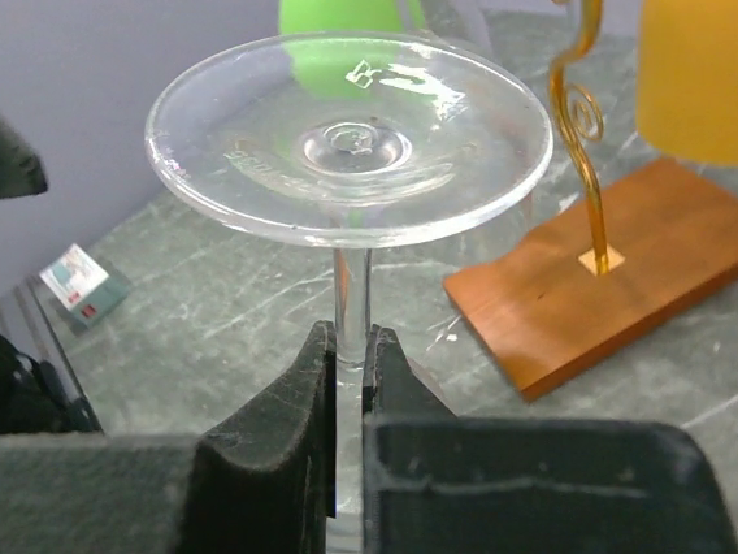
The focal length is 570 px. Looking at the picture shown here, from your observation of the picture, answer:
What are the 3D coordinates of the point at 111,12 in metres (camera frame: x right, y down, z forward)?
(-0.309, -0.318, 0.675)

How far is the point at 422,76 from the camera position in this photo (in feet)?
0.38

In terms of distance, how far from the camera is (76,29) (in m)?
0.66

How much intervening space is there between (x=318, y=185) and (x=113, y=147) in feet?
2.42

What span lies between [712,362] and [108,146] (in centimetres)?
71.0

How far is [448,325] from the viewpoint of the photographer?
0.44 metres

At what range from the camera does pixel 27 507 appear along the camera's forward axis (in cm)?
3.2

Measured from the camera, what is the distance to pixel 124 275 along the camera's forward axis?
0.67m

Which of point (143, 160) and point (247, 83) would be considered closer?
point (247, 83)

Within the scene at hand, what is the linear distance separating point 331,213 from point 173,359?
1.606 ft

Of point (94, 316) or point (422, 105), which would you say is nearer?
point (422, 105)

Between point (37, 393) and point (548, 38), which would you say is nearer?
point (37, 393)

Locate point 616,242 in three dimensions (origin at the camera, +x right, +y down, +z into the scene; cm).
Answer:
(18.3, -2.6, 41.0)

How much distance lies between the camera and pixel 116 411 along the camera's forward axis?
1.694 ft

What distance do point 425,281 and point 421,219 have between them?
399mm

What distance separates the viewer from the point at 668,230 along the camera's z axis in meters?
0.40

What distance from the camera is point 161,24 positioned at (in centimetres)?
71.4

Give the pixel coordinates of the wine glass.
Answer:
[348, 137]
